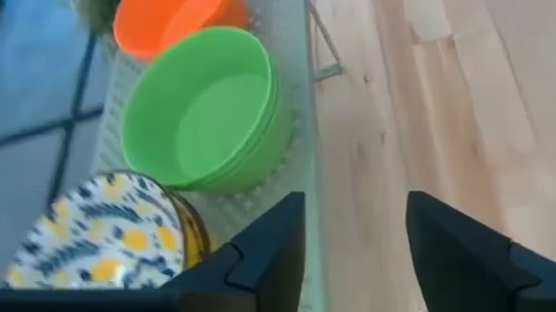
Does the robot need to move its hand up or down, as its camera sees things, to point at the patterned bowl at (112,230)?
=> down
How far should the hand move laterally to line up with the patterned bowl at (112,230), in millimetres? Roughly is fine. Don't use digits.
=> left by one hundred thirty-seven millimetres
